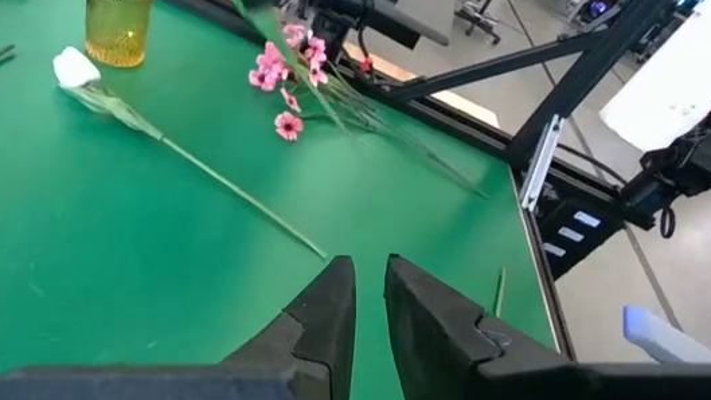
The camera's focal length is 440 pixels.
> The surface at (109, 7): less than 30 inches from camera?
Yep
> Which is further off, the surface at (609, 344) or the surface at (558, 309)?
I'd go with the surface at (609, 344).
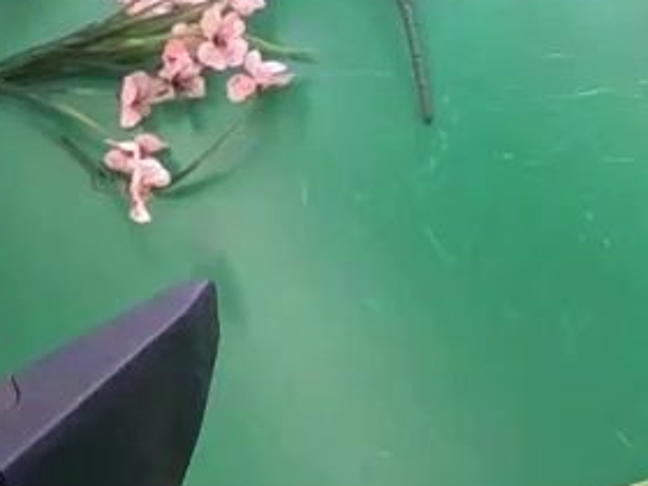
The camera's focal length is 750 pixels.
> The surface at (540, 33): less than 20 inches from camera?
Yep
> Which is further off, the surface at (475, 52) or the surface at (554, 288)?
I'd go with the surface at (475, 52).
